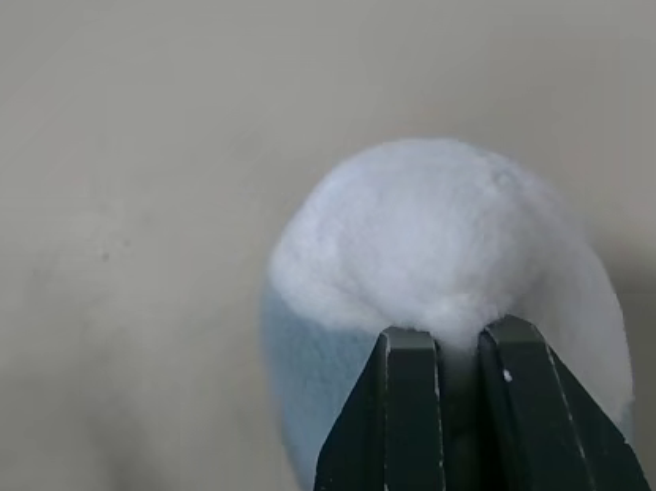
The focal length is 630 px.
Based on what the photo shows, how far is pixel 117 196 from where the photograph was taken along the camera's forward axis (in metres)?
0.268

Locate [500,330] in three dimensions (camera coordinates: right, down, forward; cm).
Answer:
(2.4, 1.2, 8.6)

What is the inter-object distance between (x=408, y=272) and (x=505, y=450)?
0.113ft

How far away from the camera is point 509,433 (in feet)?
0.221

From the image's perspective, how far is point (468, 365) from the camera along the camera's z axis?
8.6 cm

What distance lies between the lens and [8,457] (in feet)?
0.702

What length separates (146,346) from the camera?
22.2 cm

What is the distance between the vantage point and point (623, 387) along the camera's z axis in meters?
0.108

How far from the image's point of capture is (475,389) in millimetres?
86

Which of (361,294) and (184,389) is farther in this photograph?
(184,389)

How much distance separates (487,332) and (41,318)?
0.205 m

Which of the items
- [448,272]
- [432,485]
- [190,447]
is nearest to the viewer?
[432,485]

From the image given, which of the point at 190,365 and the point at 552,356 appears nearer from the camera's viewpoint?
the point at 552,356

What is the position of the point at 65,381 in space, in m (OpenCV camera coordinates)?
(-0.092, 0.048, 0.224)

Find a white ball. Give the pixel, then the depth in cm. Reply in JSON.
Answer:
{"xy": [440, 245], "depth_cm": 9.4}

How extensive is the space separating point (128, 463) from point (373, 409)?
15.2cm

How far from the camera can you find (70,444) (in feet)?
0.686
